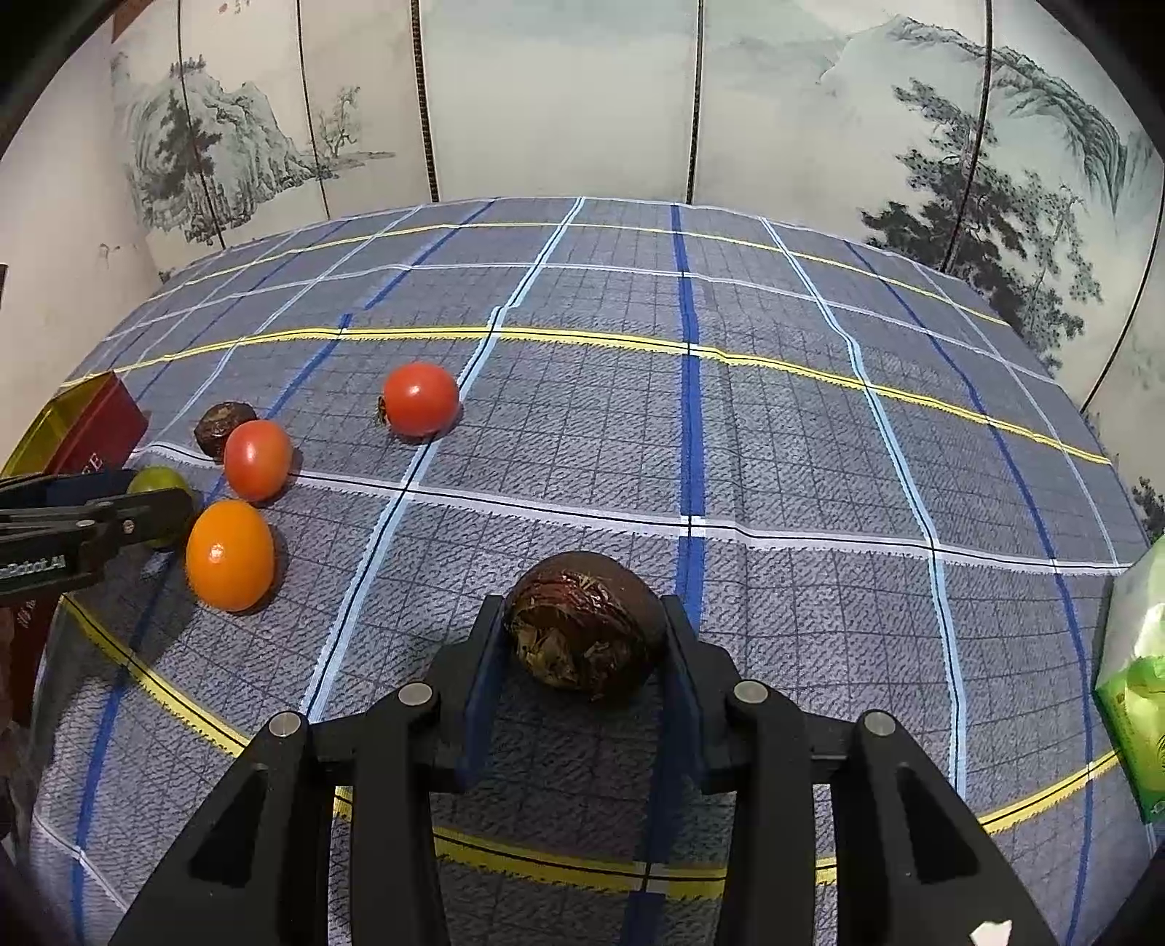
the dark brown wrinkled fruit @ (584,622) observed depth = 0.091 m
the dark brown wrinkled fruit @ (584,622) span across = 0.037 m
